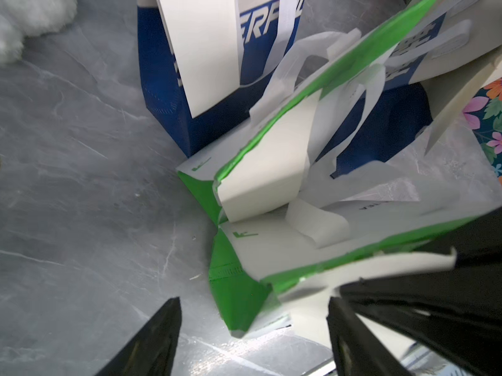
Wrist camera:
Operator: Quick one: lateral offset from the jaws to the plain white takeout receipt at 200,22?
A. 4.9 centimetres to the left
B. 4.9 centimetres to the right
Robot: A
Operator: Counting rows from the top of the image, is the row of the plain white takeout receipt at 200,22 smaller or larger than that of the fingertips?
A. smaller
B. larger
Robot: A
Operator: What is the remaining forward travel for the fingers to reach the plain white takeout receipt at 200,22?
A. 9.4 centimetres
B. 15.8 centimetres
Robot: B
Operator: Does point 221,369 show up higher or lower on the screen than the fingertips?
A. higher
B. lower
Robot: B
